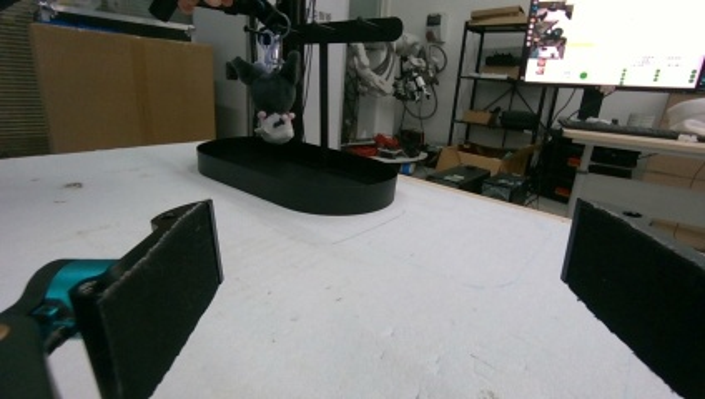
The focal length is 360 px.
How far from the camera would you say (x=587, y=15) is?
1.401 metres

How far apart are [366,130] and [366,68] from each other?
23.06 inches

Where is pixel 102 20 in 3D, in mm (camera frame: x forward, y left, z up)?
(1690, 1179, 848)

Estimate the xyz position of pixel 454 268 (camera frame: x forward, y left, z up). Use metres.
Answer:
(0.279, -0.080, -0.053)

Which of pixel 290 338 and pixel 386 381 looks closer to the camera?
pixel 386 381

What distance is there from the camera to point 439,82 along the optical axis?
10.891 feet

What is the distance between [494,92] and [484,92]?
0.091 meters

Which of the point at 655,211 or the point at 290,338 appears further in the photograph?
the point at 655,211

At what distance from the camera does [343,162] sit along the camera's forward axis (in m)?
0.508

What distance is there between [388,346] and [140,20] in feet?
7.098

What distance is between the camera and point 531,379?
17.8 cm

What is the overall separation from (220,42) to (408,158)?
1.659 meters

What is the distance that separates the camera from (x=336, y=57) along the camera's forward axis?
240.2 centimetres

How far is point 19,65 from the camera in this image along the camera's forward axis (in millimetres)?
2096

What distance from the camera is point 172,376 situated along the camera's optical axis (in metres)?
0.165

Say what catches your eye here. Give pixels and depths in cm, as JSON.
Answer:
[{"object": "plush keychain", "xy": [271, 95], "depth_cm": 50.8}]

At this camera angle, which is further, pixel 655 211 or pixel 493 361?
pixel 655 211

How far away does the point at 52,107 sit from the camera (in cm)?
157.5
